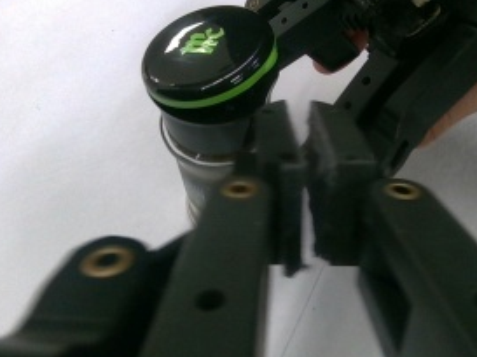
Tell me how wide the black cap is. In inches, please. Reply in plain English. About 1.6 inches, judging by the image.
how far away is the black cap from the camera in this shot
In inches, please. Reply in plain English. Depth: 4.3 inches.
